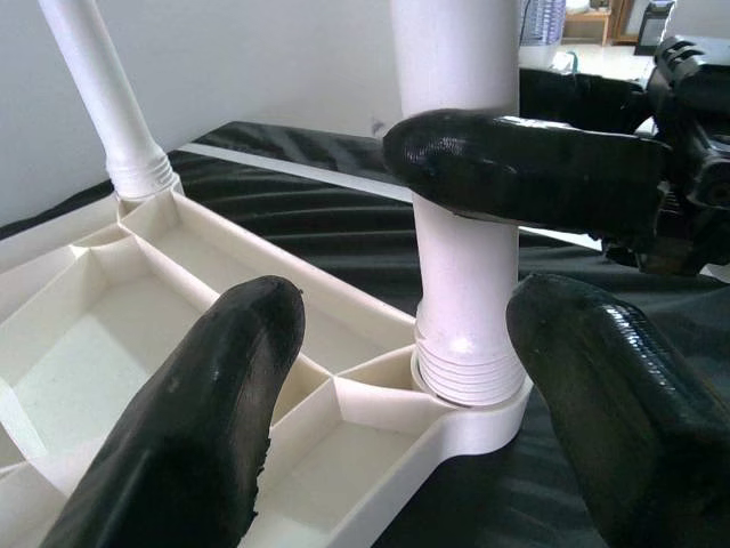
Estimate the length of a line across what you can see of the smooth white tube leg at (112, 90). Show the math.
Actual size ≈ 3.4 cm
Opposite edges: (84, 102), (129, 83)
Apparent size = √((129 − 84)² + (102 − 83)²) = 49 px
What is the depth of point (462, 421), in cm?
20.4
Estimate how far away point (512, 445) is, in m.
0.223
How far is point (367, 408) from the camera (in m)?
0.220
